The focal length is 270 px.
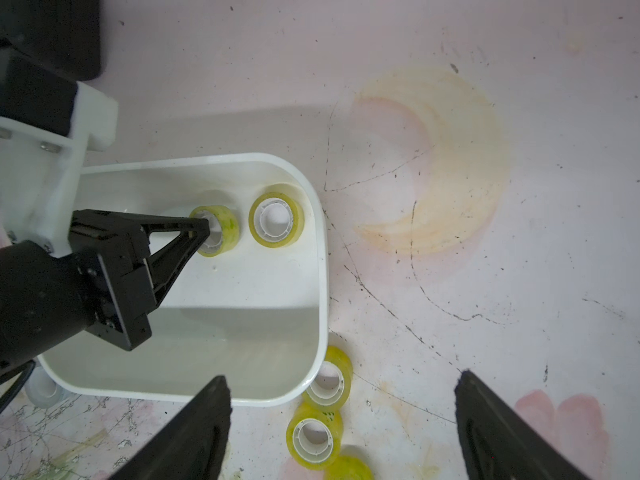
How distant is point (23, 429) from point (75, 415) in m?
0.07

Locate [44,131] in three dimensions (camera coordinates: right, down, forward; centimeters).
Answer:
(-13.3, -4.9, 14.0)

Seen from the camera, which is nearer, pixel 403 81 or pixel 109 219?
pixel 109 219

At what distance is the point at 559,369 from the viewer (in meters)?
0.20

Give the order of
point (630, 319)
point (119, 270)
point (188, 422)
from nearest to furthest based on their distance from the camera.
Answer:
point (188, 422) < point (119, 270) < point (630, 319)

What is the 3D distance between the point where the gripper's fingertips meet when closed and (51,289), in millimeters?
153

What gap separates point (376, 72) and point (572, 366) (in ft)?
0.92

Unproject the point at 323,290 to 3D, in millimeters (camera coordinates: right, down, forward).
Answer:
(3, 31, 181)

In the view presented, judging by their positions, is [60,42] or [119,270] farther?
[60,42]

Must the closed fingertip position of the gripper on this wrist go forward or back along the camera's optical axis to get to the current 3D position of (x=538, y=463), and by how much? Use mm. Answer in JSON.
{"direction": "back", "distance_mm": 40}

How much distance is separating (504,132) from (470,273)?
113 mm

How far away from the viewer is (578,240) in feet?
0.66

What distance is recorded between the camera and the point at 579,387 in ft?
0.66

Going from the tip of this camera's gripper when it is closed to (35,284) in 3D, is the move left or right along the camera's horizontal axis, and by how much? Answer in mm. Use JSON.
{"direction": "left", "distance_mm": 144}

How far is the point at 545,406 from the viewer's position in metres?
0.21

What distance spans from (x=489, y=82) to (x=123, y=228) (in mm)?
284

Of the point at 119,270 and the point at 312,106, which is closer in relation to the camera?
the point at 119,270

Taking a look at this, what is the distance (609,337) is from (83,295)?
0.36 meters

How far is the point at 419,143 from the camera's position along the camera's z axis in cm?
22.6

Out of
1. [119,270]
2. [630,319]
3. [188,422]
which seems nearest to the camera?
[188,422]

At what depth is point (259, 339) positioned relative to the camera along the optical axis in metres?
0.26

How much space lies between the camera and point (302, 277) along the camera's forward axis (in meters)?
0.25

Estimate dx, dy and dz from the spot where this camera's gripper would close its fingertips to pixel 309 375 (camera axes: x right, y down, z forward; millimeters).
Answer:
(-14, 36, 88)

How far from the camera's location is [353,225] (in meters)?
0.24

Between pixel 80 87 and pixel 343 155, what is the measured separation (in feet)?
0.57

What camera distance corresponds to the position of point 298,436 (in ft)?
0.79

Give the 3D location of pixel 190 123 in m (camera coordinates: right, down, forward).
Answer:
(-0.128, -0.109, 0.277)
